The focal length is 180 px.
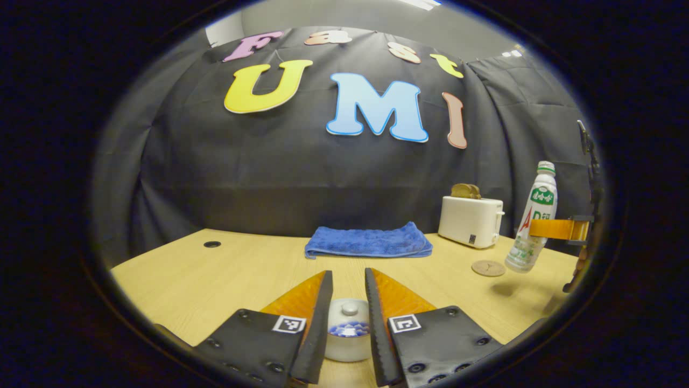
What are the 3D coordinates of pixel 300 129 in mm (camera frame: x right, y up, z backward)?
(-140, 253, -493)

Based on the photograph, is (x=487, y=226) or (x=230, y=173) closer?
(x=487, y=226)

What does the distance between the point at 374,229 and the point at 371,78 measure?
0.656 m

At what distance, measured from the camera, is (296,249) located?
0.458 meters

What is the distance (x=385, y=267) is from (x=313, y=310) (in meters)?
0.332

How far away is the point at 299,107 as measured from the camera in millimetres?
482

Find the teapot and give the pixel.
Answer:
[347, 345]

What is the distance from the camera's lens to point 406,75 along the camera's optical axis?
526mm

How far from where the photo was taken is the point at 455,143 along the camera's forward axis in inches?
22.85

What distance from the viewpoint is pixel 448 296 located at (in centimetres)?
21.3

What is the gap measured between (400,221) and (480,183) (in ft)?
1.577

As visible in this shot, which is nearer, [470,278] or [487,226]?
[470,278]

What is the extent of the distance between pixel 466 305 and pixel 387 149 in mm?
535

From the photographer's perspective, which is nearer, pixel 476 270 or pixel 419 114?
pixel 476 270

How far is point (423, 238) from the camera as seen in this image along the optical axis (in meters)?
0.452

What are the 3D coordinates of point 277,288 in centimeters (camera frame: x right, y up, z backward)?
(-12.3, -18.6, -25.7)

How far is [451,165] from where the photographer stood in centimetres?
58.7

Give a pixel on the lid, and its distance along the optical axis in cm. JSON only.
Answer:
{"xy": [349, 307], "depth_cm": 8.6}

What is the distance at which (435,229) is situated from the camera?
0.613 m
